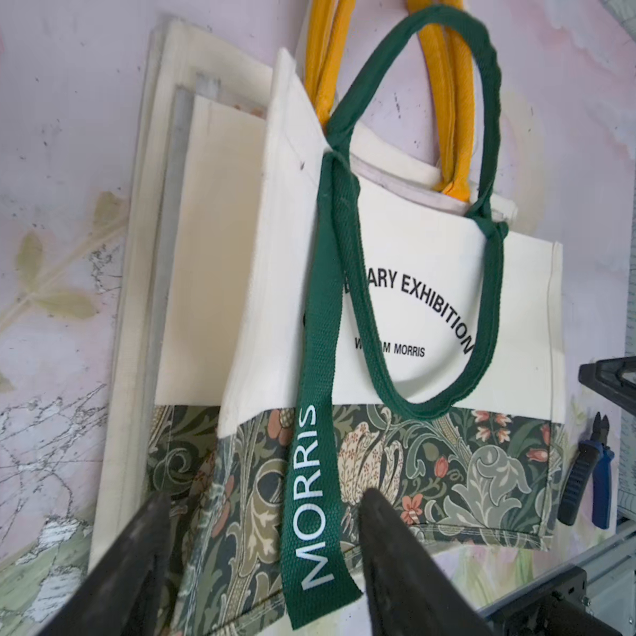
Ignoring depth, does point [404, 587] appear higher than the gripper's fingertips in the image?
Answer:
No.
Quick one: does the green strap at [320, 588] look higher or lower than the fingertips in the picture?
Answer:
The green strap at [320, 588] is lower in the picture.
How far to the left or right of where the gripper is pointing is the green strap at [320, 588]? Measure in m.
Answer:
Best guess: 0.030 m right.
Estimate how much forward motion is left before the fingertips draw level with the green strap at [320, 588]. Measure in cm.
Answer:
The green strap at [320, 588]: 4.9 cm.
